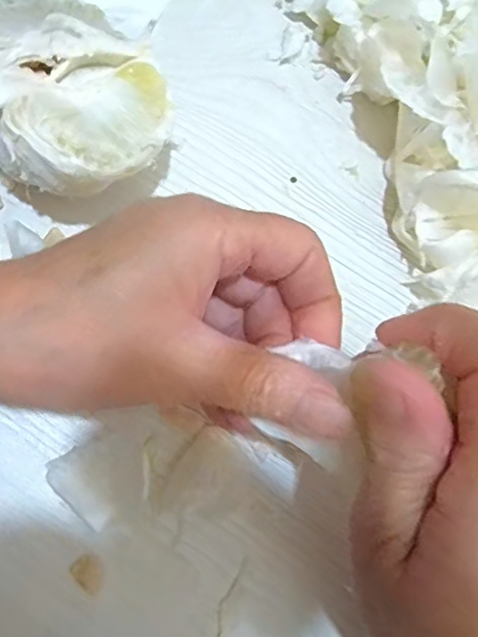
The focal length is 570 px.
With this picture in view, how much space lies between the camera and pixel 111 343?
163 mm

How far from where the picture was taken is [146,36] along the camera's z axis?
26.5cm

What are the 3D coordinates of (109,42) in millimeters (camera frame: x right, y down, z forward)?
(-54, -116, 222)

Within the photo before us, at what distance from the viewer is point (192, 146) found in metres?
0.268

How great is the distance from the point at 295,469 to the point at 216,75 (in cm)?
18.5

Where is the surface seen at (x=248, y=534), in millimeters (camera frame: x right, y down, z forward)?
(1, 85, 248)

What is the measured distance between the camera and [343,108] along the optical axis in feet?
0.933

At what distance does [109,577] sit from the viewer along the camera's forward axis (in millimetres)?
234

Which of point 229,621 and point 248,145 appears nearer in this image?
point 229,621

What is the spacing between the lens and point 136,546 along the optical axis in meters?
0.238

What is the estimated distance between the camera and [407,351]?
168 millimetres

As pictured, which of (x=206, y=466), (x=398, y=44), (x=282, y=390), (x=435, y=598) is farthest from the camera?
(x=398, y=44)

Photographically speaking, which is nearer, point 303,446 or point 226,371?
point 226,371

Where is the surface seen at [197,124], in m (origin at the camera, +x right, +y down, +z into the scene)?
(-0.021, -0.094, 0.269)

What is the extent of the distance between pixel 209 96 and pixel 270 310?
0.127 metres

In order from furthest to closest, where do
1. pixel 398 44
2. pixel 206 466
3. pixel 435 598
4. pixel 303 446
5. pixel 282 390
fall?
pixel 398 44 → pixel 206 466 → pixel 303 446 → pixel 282 390 → pixel 435 598

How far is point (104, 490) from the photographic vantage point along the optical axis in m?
0.238

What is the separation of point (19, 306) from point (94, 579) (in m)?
0.129

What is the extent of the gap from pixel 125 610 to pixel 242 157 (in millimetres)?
200

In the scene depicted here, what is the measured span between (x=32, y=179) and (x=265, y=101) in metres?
0.128

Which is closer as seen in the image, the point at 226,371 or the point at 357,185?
the point at 226,371

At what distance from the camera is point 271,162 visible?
0.275 m

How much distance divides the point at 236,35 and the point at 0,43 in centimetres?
12.6
